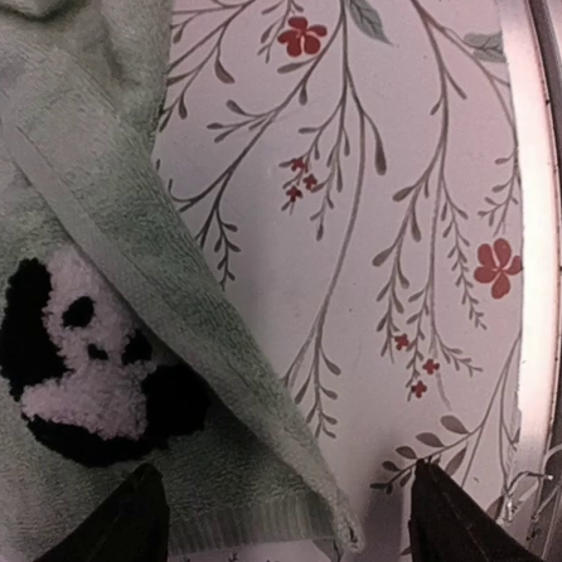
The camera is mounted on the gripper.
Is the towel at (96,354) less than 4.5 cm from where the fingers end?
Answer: no
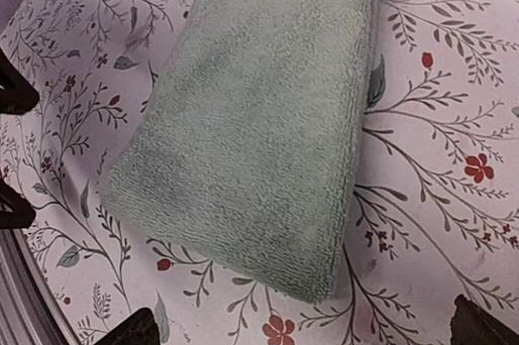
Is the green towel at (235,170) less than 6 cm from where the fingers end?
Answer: no
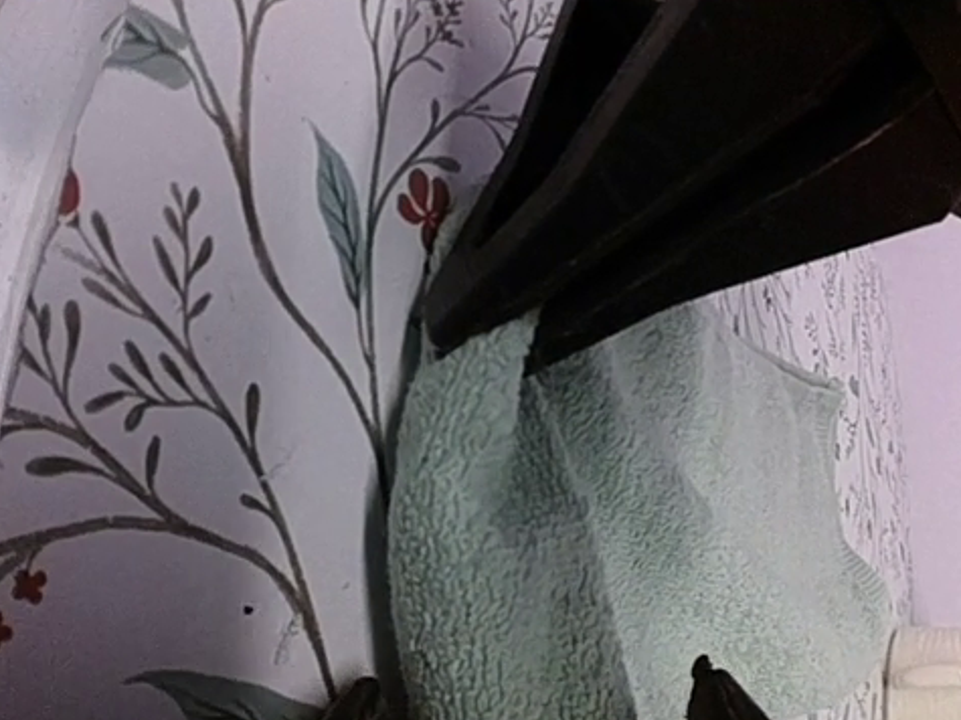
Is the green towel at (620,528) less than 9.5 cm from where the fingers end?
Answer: yes
